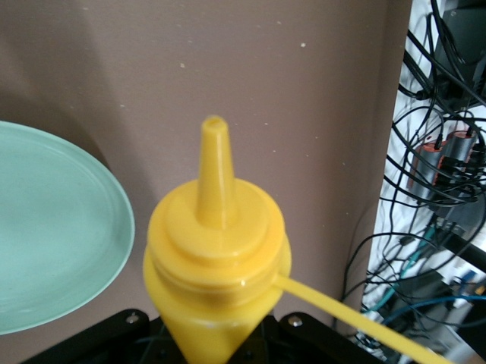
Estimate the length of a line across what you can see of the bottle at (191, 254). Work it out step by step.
True span ≈ 4.9 cm
Opposite edges: (146, 283), (275, 203)
Span in the image = sqrt((275 - 146)^2 + (283 - 203)^2) = 152 px
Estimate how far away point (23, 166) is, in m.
0.23
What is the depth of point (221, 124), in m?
0.08
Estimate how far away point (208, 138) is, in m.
0.08
